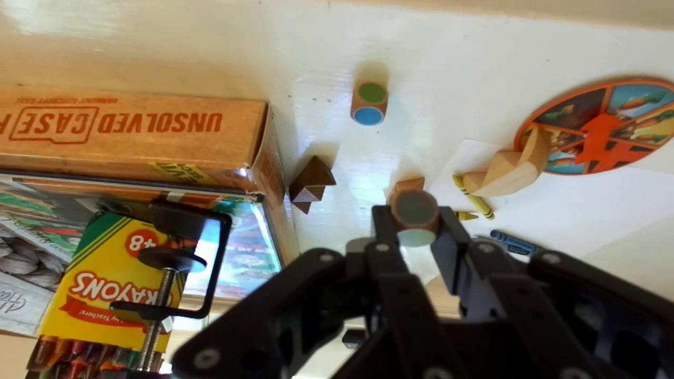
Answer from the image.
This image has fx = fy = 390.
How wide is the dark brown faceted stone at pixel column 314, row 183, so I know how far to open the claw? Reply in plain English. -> 0.03 meters or so.
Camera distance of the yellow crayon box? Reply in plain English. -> The yellow crayon box sits about 0.26 meters away.
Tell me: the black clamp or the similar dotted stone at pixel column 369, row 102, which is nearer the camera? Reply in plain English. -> Closer: the similar dotted stone
